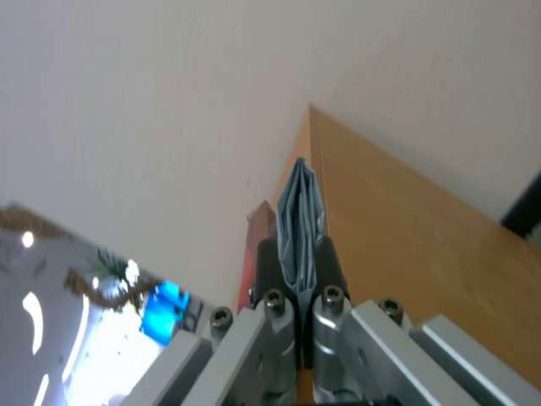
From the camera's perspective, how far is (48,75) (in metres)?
0.471

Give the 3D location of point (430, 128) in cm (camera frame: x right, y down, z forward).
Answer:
(26.0, -9.3, 44.8)

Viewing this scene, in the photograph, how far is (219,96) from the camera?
18.01 inches

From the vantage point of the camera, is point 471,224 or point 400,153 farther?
point 400,153

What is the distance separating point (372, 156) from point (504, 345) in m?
0.234

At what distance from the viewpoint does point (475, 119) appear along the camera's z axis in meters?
0.438

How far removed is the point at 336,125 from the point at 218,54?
20.3cm

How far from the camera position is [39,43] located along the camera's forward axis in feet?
1.486

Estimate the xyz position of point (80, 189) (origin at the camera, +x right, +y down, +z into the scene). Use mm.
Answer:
(-385, -22, 552)

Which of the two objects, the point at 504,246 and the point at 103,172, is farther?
the point at 103,172

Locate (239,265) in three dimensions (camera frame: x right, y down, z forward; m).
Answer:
(-0.067, 0.097, 0.583)

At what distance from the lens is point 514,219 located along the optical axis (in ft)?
1.592

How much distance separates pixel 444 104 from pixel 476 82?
0.047 metres

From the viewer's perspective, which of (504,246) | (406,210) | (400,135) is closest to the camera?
(406,210)

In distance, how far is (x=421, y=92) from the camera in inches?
16.89

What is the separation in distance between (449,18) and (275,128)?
279 millimetres

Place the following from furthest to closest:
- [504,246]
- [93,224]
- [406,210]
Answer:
[93,224], [504,246], [406,210]

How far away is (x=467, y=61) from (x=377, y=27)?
142mm

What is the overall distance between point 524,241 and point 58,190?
87.5 cm

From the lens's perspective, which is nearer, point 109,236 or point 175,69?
point 175,69

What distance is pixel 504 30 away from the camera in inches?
15.34

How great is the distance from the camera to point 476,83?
1.370 ft

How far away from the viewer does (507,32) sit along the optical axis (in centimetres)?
39.0
